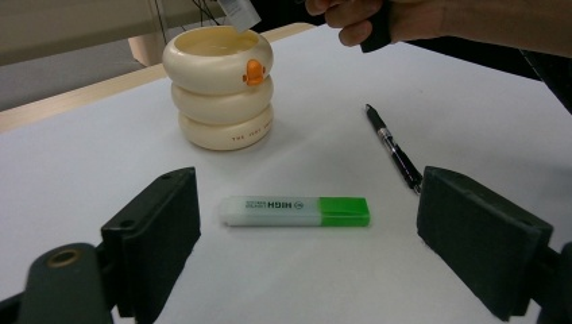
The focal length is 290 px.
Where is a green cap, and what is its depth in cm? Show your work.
Location: (344, 211)
Opposite edges: (320, 211), (368, 211)
Span in the image = 368 - 320 = 48 px
True span ≈ 4.0 cm
Depth = focal length * true span / span in the image = 290 * 4.0 / 48 = 24.2 cm
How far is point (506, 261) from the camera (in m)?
0.07
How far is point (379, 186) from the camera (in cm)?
27.4
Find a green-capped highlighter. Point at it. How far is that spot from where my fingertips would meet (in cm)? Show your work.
Where the fingertips would meet: at (310, 181), depth ≈ 11.4 cm
Green-capped highlighter: at (251, 211), depth ≈ 23.3 cm
Ahead = object depth - fingertip depth = 23.3 - 11.4 = 11.9 cm
Right of the fingertips ≈ -3.7 cm
Down from the fingertips ≈ 3.1 cm
Distance = sqrt(ahead^2 + right^2 + down^2) = sqrt(11.9^2 + (-3.7)^2 + 3.1^2) = 12.8 cm
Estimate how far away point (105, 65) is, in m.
2.02
